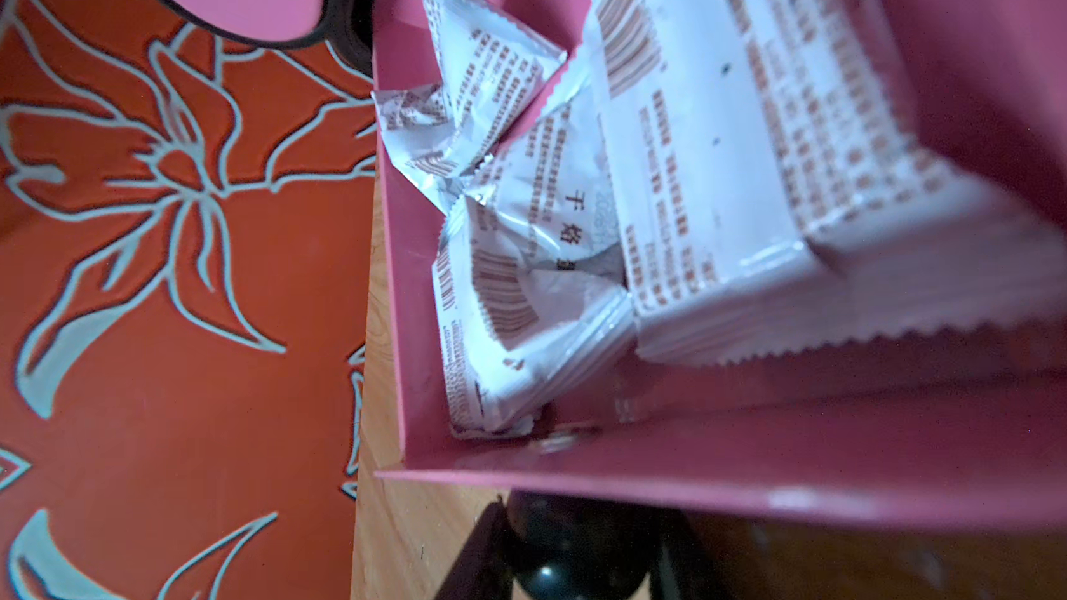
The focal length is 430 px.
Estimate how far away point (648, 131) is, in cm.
6.9
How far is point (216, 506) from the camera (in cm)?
42.1
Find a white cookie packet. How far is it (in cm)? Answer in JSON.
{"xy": [442, 122], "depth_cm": 14.8}
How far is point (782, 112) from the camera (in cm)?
5.1
